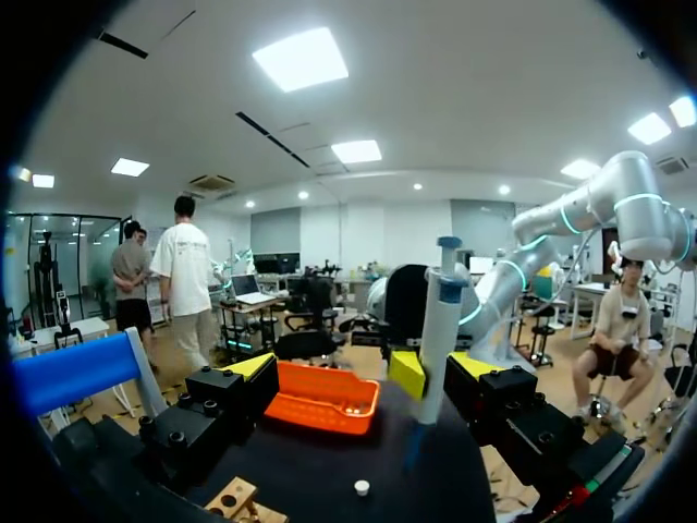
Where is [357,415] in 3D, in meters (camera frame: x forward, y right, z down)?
(0.389, -0.004, 0.278)

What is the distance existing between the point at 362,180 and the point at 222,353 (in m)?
3.511

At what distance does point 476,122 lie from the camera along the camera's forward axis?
1.938m

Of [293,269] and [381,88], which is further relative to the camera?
[293,269]

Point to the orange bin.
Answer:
(322, 399)

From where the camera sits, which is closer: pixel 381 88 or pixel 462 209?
pixel 381 88

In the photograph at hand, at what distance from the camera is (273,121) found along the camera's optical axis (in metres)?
1.966

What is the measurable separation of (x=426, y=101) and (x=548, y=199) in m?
4.458

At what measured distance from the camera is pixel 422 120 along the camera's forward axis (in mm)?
2077

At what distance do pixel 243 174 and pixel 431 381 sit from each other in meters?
4.117

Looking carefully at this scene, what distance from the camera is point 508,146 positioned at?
2.304 m

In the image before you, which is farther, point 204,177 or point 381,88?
point 204,177

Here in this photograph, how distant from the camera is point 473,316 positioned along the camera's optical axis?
38.0 cm

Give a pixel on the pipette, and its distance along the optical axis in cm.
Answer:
[436,327], 15.4 cm

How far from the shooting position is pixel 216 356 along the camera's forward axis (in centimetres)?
227.1

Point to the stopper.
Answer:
[362,488]

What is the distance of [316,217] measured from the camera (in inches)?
221.79

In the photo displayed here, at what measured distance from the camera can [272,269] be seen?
5895 millimetres

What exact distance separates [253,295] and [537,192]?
17.715 ft

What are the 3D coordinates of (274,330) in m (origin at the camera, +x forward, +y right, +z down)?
(2.718, -1.064, 0.733)
